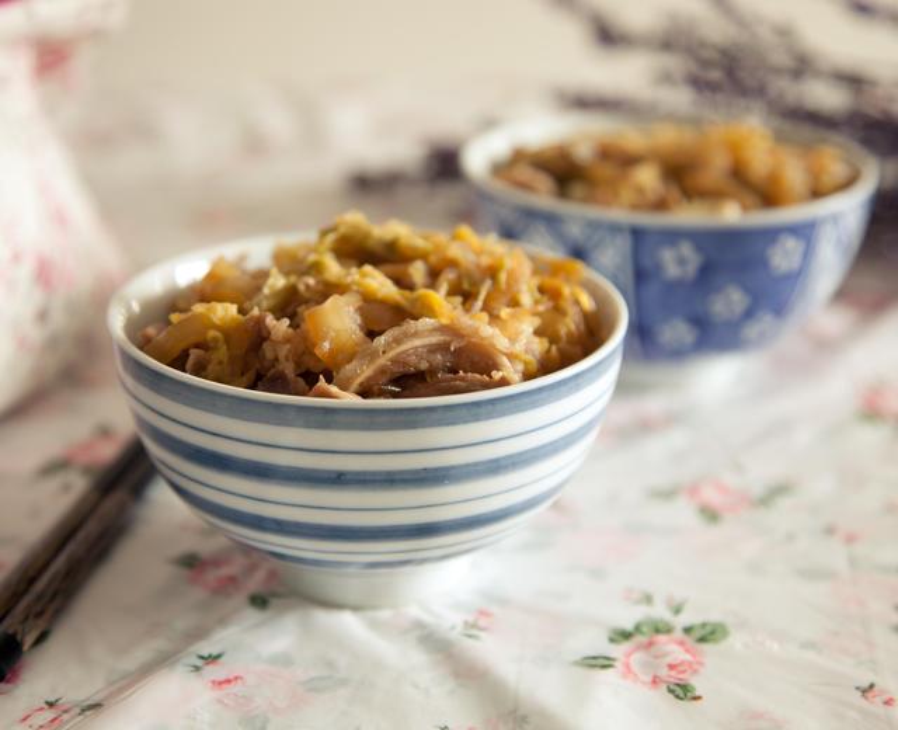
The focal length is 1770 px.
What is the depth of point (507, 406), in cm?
38.1
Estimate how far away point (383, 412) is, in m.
0.37
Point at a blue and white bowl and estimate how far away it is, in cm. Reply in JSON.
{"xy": [361, 455], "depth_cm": 37.7}
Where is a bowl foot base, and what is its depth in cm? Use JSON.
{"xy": [375, 583], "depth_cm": 41.3}
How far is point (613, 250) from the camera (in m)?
0.53
